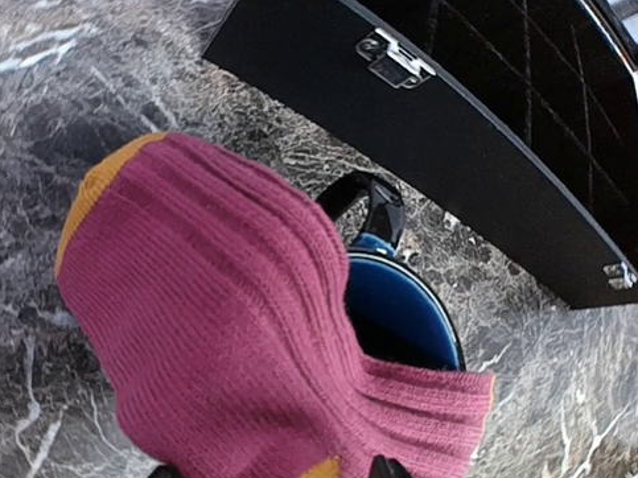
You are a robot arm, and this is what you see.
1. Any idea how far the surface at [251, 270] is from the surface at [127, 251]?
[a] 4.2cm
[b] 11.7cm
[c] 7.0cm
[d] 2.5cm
[a]
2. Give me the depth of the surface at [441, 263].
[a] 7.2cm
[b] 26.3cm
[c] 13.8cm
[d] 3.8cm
[b]
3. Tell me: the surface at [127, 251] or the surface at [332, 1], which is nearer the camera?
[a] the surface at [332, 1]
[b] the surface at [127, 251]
[b]
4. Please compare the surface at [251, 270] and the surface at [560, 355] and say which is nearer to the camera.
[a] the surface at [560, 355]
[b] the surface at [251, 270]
[b]
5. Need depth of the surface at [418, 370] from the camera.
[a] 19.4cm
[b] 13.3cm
[b]
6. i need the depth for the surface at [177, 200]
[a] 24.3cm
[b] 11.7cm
[b]
